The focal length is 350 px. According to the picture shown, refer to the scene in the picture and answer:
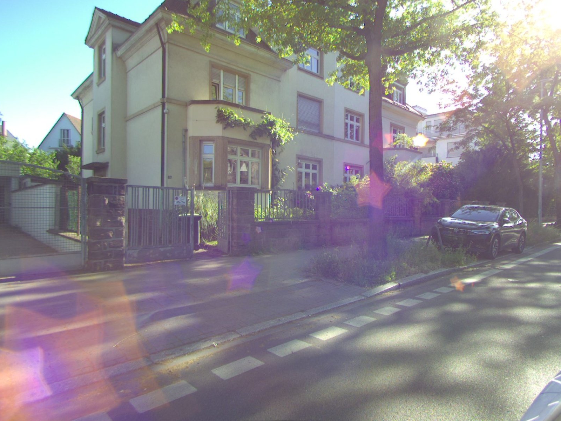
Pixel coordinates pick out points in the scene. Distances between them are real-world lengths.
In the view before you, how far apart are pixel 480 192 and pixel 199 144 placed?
879 inches

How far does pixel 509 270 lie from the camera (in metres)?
8.61

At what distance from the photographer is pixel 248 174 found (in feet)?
59.1

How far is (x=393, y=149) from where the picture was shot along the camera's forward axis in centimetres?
2295

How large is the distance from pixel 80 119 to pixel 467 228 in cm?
2234

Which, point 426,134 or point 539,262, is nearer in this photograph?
point 539,262

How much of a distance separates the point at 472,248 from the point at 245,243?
688cm

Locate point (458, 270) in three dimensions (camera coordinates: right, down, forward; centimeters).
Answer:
(440, 142, 857)

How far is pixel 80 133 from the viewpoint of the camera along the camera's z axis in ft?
72.1

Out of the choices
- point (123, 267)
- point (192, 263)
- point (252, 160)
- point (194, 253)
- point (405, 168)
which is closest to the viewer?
point (123, 267)

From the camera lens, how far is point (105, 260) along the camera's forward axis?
7030mm

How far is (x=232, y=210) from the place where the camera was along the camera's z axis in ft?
30.8

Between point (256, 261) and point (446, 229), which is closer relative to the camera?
point (256, 261)

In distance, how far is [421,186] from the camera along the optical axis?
69.1 feet

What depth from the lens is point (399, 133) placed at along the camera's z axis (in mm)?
24987

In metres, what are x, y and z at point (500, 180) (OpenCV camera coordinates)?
(16.32, -2.17, 25.69)

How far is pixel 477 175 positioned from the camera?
26.4 meters

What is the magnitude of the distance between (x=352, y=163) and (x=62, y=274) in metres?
17.1

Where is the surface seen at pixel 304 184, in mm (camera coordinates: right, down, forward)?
(1502, -1530, 21310)

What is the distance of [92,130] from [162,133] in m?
7.12

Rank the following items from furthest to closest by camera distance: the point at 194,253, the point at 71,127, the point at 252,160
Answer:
the point at 71,127 → the point at 252,160 → the point at 194,253

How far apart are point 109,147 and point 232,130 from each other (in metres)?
6.40

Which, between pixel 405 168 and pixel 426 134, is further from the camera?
pixel 426 134
